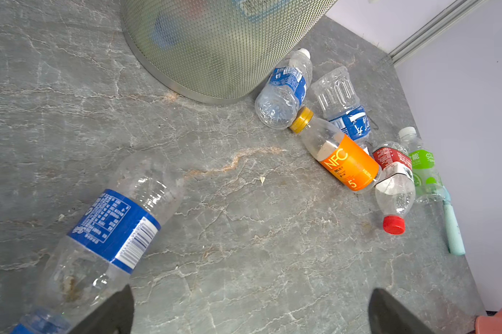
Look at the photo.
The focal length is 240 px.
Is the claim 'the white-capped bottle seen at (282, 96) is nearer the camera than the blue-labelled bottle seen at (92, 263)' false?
yes
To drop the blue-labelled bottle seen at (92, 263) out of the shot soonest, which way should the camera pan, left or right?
right
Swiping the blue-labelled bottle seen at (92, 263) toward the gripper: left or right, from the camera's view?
right
